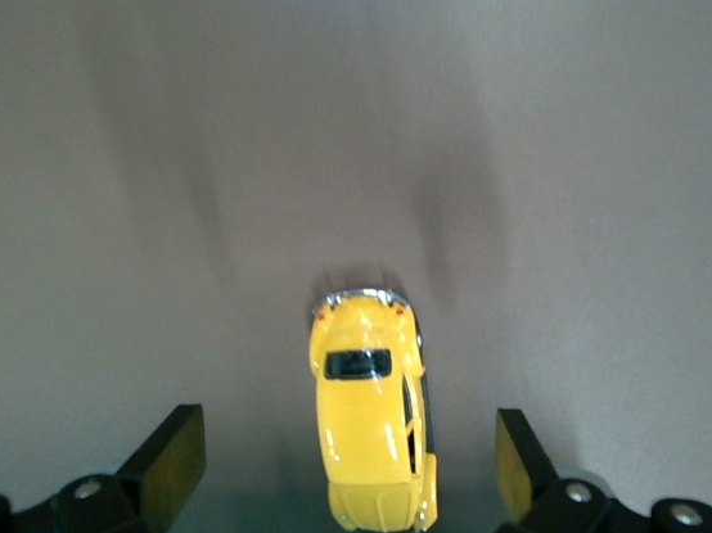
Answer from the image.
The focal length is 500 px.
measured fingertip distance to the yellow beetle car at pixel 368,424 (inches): 0.9
